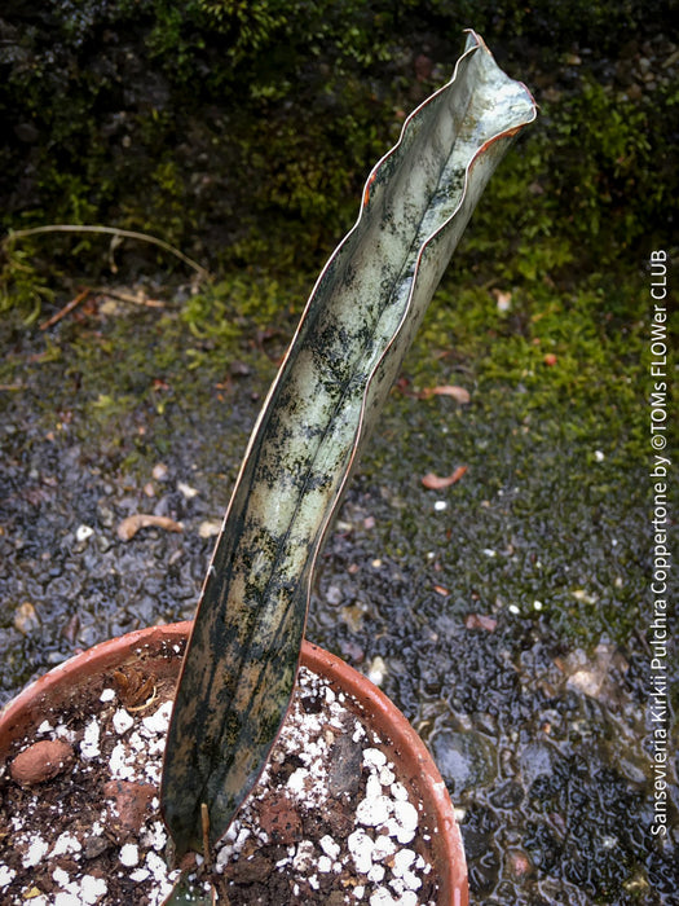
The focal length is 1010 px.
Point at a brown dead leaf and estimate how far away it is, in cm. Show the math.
Pixel: (145, 523)
Opposite edges: (118, 527), (179, 522)
Span in pixels = sqrt((179 - 118)**2 + (527 - 522)**2) = 61 px
Physical span ~ 2.3 cm
Depth = focal length * physical span / span in pixels = 1010 * 2.3 / 61 = 38.1 cm
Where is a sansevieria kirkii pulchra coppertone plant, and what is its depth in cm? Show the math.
Pixel: (323, 439)
Opposite edges: (175, 840), (479, 38)
Span in pixels = sqrt((479 - 175)**2 + (840 - 38)**2) = 858 px
Physical span ~ 19.0 cm
Depth = focal length * physical span / span in pixels = 1010 * 19.0 / 858 = 22.4 cm
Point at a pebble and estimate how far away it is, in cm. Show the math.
Pixel: (42, 761)
Opposite edges: (12, 775), (70, 747)
Span in pixels = sqrt((70 - 12)**2 + (775 - 747)**2) = 64 px
Physical span ~ 1.6 cm
Depth = focal length * physical span / span in pixels = 1010 * 1.6 / 64 = 25.2 cm
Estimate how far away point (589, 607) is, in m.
0.366
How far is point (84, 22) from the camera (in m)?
0.369
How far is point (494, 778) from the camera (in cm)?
32.9
